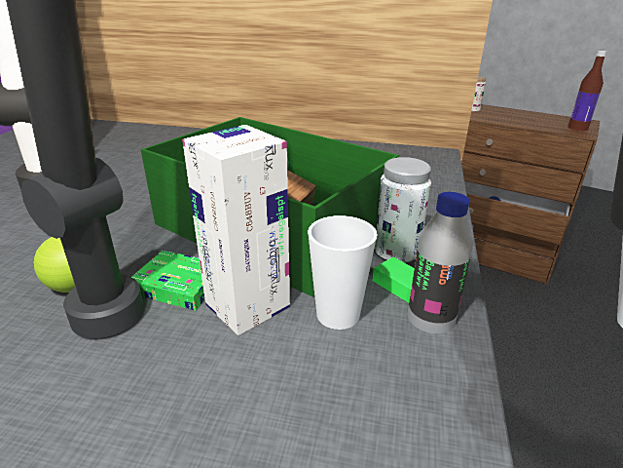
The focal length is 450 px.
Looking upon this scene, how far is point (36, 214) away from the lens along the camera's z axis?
0.420 meters

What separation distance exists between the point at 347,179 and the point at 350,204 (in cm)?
14.8

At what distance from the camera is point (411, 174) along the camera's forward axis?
539 millimetres

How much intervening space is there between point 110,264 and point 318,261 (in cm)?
21.5

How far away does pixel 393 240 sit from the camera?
0.585 meters

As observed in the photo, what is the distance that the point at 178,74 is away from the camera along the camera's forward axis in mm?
1047

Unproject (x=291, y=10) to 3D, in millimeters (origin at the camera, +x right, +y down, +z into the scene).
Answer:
(-41, -458, 925)

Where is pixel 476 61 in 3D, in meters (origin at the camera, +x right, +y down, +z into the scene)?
(0.329, -0.342, 0.899)

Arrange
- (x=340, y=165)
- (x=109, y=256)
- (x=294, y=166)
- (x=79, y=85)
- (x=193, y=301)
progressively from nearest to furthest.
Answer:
(x=79, y=85)
(x=109, y=256)
(x=193, y=301)
(x=340, y=165)
(x=294, y=166)

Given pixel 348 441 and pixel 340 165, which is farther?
pixel 340 165

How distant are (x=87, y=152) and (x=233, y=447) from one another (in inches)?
11.12

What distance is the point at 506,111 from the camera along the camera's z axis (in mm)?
2092

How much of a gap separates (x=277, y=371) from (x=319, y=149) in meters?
0.368

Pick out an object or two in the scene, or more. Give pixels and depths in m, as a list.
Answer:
- block [394, 277]: 0.542 m
- box [172, 280]: 0.534 m
- cup [341, 267]: 0.444 m

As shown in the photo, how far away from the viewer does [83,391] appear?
421 mm

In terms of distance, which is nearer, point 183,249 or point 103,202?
point 103,202

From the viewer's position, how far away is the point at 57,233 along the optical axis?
41.5 cm

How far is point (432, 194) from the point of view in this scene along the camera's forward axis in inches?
31.19
